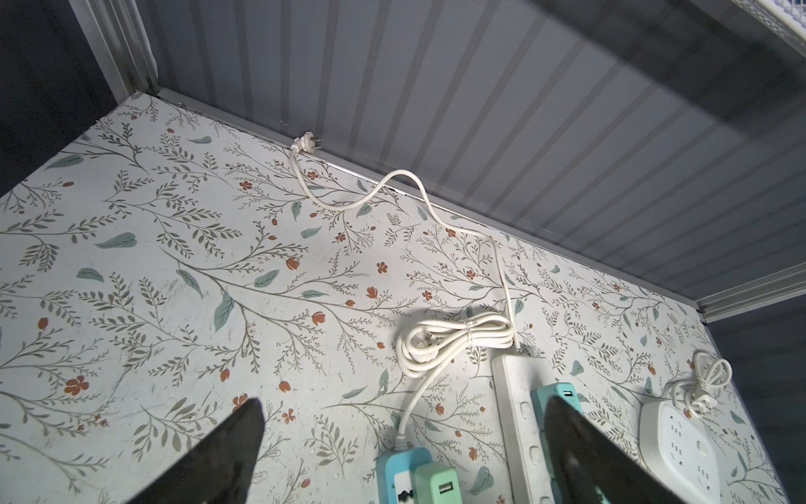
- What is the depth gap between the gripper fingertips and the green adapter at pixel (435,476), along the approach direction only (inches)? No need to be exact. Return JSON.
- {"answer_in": 3}
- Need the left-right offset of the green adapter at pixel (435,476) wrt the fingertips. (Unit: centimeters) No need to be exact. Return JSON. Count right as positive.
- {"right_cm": 3}
